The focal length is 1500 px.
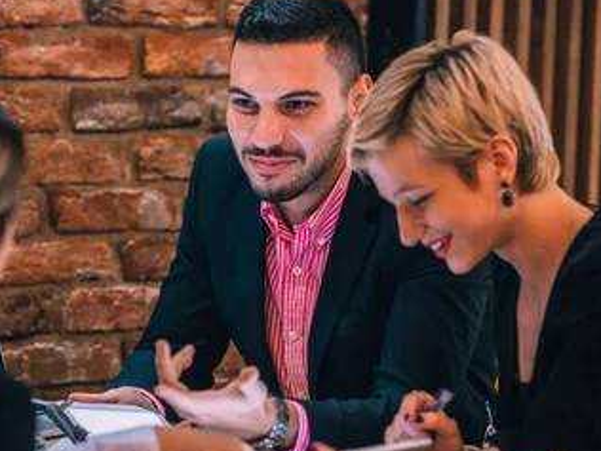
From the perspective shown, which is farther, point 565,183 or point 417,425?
point 565,183

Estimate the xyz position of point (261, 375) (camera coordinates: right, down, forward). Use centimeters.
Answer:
(-7, 26, 262)

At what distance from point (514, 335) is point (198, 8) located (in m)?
1.41

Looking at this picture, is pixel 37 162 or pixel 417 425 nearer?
pixel 417 425

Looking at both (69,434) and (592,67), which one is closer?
(69,434)

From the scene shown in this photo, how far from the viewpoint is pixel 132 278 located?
3.15 meters

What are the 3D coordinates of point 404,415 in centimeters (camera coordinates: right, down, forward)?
(13, 24, 189)

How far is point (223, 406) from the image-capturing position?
1928 millimetres

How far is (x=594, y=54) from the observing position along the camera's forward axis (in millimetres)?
3459

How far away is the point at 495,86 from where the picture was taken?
1848 mm

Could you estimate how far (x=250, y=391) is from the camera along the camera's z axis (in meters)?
1.93

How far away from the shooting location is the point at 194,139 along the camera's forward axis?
3177 millimetres

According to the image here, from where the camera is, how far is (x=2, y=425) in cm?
120

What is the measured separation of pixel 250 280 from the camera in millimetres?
2603

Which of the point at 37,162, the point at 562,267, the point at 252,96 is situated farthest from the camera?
the point at 37,162

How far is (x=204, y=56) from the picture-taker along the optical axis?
3.17 m

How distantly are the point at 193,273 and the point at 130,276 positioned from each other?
47cm

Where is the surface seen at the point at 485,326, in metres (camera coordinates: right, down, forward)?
(0.32, 0.17, 2.59)

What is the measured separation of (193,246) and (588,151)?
117 centimetres

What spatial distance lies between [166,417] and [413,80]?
810mm

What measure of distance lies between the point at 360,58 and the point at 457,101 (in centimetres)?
84

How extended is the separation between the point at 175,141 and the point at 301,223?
653 millimetres

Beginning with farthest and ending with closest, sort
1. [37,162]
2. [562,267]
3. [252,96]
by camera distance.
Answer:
[37,162] > [252,96] > [562,267]
